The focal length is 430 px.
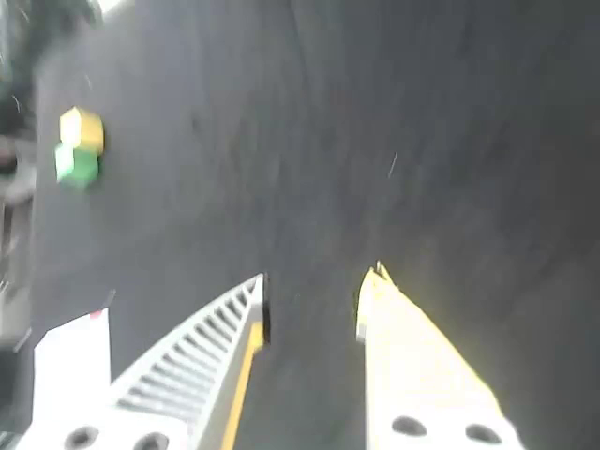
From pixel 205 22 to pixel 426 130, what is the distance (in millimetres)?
239

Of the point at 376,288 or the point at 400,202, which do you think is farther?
the point at 400,202

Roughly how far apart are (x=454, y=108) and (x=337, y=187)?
0.296 feet

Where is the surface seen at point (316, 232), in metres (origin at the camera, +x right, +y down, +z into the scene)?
(0.019, 0.009, 0.309)

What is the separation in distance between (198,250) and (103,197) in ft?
0.486

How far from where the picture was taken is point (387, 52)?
0.972 feet

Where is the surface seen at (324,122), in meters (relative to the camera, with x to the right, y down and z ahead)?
(0.026, -0.072, 0.316)

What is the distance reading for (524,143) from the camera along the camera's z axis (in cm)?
24.5

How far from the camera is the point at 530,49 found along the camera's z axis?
0.247 metres

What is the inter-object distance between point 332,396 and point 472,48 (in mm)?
241

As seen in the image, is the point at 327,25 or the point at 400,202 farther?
the point at 327,25

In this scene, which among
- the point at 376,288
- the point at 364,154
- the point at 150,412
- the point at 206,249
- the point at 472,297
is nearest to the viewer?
the point at 150,412

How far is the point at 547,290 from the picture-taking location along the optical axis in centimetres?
23.1

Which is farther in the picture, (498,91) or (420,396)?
(498,91)

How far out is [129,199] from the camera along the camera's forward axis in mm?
424

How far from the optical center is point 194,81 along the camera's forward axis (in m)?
0.394

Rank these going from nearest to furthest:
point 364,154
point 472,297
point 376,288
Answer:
point 376,288 < point 472,297 < point 364,154

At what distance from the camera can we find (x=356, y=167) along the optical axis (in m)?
0.298

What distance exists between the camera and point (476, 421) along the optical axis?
7.4 centimetres

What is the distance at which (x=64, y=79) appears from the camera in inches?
20.29

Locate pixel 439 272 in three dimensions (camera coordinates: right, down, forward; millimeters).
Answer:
(91, 32, 261)

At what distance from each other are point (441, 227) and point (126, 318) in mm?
298

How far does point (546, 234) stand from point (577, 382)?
77 millimetres
